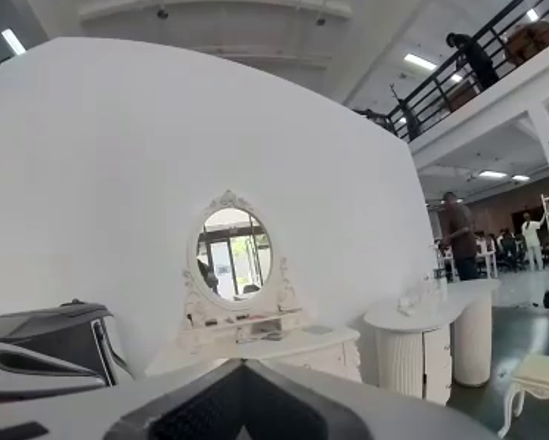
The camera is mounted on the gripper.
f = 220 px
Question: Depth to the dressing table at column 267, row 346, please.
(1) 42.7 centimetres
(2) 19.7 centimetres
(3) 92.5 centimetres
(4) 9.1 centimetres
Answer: 3

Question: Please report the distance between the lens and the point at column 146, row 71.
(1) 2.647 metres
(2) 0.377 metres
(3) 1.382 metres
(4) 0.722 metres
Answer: 3

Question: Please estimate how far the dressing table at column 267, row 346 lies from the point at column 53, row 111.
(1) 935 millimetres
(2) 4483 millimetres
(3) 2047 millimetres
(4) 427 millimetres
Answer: 3

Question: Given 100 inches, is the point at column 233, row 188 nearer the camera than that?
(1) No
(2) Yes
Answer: 2

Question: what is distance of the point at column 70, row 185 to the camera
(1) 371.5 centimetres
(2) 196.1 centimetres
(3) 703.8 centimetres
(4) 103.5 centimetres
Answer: 4

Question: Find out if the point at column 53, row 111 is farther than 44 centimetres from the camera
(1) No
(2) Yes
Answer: 2

